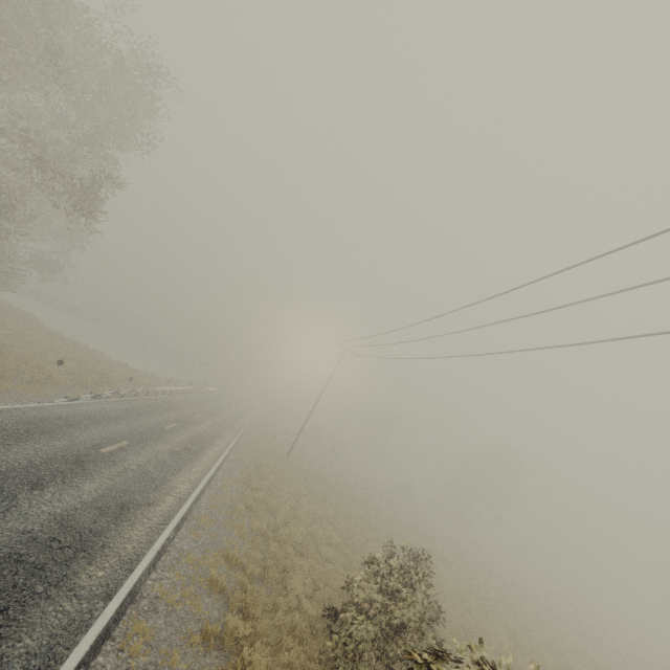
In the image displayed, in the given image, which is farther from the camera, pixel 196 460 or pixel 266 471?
pixel 266 471

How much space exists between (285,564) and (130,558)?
5.57m

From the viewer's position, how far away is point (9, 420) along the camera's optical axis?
11.0 meters

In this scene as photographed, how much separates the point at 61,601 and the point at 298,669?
4851mm

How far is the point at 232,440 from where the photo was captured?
26.3 m

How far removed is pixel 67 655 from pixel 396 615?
6303mm

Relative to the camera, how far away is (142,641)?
6070mm

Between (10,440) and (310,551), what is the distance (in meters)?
10.7

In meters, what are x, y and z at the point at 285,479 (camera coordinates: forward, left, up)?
(22.55, 3.35, -9.76)

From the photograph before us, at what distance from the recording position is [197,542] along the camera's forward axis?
1023cm

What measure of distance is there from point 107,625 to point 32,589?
1.40 meters

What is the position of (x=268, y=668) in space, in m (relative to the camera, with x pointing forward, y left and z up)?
(7.02, 1.39, -6.98)

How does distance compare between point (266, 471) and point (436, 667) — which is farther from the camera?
point (266, 471)

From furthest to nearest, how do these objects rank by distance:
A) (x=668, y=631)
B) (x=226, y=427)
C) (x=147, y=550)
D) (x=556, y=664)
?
(x=668, y=631) > (x=226, y=427) > (x=556, y=664) > (x=147, y=550)

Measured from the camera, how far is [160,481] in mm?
12430

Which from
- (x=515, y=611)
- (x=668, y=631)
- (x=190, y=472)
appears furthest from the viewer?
(x=668, y=631)

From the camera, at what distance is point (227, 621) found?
23.5 feet

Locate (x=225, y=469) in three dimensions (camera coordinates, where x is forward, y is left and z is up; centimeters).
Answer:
(1867, 610, -750)

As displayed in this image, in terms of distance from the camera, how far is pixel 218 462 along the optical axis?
61.5 feet

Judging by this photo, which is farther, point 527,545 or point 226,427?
point 527,545
